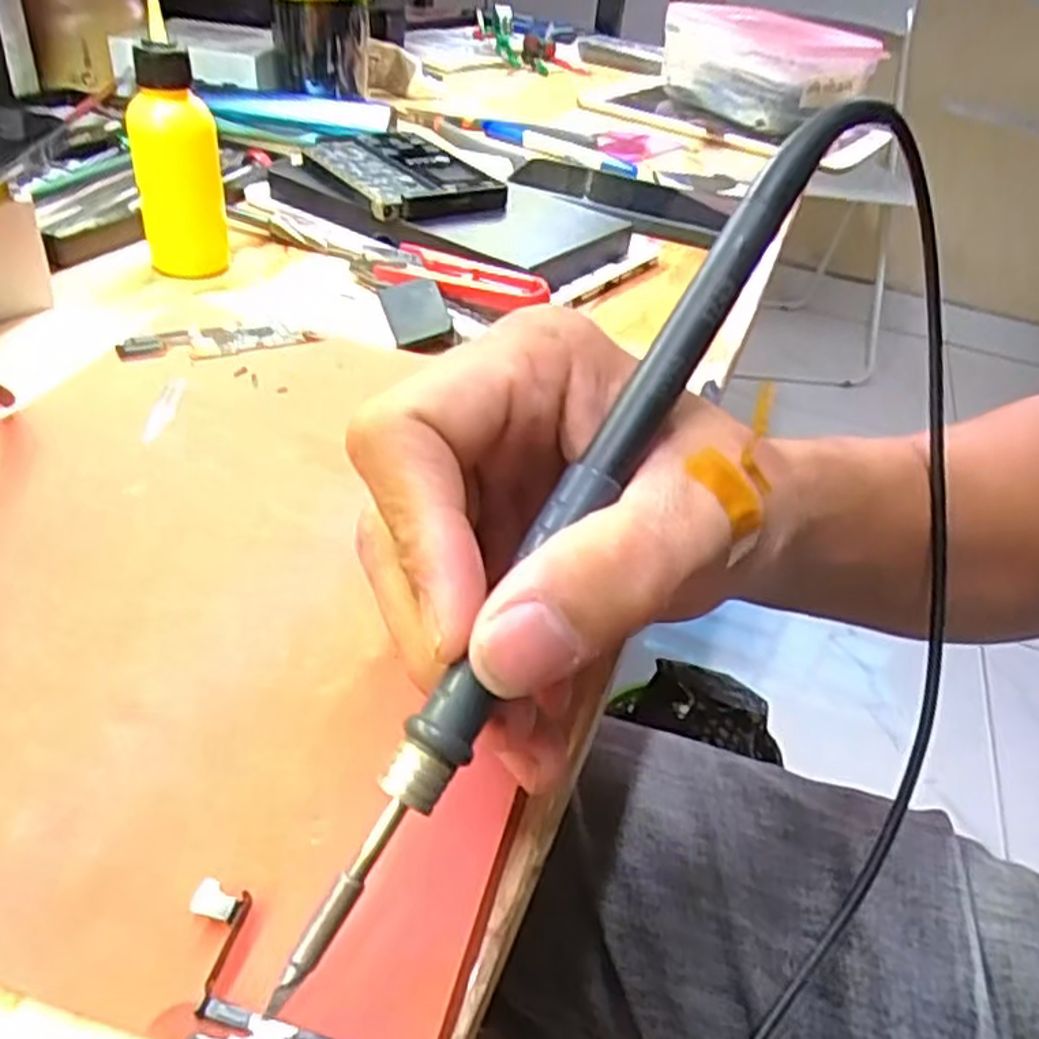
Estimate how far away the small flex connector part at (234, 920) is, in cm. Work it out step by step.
Edges: (218, 880), (218, 1025)
Actual span across the view ≈ 2.6 cm
Span in the image = 1025 - 880 = 145 px
Focal length ≈ 840 px
Distance from the camera = focal length × actual span / span in the image = 840 × 2.6 / 145 = 15.1 cm
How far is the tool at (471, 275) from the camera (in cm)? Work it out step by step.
Edges: (377, 261), (546, 303)
Actual span across the view ≈ 7.8 cm
Span in the image = √((546 - 377)² + (303 - 261)²) = 174 px
Distance from the camera = focal length × actual span / span in the image = 840 × 7.8 / 174 = 37.7 cm
